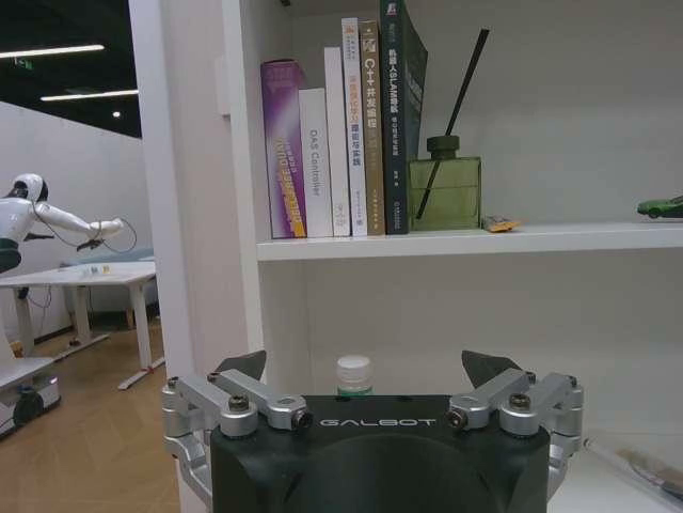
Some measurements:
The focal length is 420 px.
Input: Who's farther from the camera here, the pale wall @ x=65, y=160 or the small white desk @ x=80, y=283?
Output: the pale wall
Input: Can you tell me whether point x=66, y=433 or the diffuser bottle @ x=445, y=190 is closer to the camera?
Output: the diffuser bottle @ x=445, y=190
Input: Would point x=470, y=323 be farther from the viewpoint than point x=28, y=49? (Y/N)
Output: N
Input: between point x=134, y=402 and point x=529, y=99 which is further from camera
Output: point x=134, y=402
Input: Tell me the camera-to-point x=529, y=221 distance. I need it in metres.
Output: 0.64 metres
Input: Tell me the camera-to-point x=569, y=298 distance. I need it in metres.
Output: 0.64 metres
